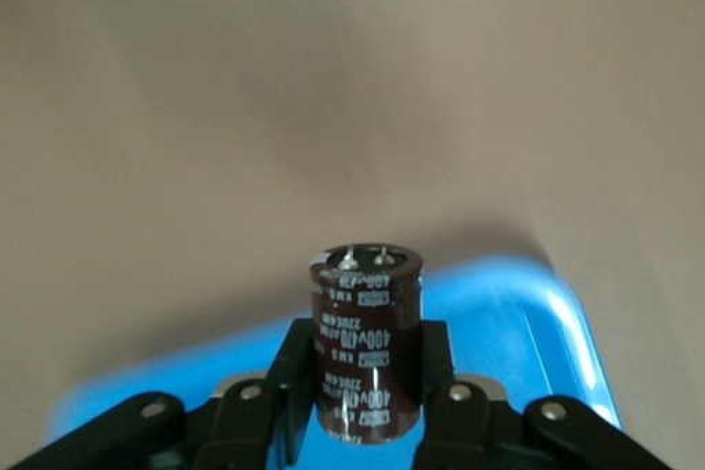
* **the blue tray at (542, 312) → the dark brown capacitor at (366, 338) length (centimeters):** 13.0
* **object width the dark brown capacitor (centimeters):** 2.8
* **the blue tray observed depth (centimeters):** 23.9
